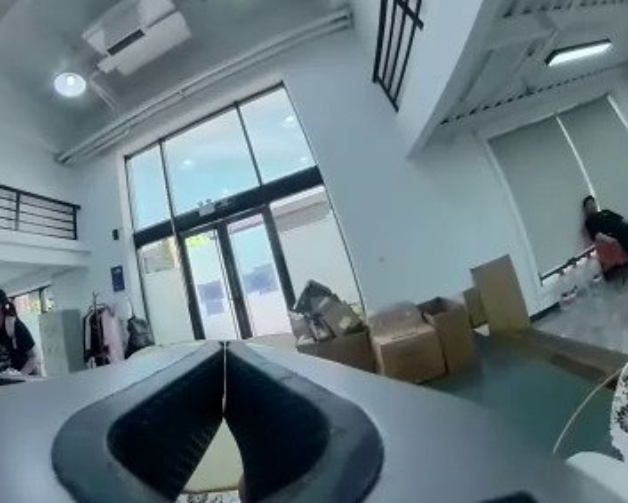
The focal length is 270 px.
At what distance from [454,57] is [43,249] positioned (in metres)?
5.757

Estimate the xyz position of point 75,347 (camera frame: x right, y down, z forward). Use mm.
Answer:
(-4054, 1944, 3500)

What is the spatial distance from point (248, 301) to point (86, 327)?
2.623 meters

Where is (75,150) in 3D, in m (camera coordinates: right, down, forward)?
(-4.463, -1.901, 3.539)

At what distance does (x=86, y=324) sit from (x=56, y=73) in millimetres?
4708

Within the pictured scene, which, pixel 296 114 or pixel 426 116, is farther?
pixel 296 114

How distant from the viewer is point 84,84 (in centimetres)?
260.3

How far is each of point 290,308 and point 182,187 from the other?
2.742 meters

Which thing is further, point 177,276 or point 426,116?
point 177,276

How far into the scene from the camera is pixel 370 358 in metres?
2.987

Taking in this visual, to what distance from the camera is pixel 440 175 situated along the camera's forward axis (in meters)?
3.645

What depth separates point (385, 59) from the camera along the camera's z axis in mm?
3152

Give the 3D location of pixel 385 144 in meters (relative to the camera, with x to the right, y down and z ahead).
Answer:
(1.052, -1.449, 3.720)

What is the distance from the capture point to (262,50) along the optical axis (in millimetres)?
3486

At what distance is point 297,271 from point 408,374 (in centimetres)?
203.2

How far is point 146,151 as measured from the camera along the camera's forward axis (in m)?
4.268

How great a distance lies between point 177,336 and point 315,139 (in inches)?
151.73

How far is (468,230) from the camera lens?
11.746 ft

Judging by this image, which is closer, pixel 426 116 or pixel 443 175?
pixel 426 116

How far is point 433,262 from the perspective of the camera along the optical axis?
11.798ft

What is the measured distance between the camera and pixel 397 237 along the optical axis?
3648 millimetres
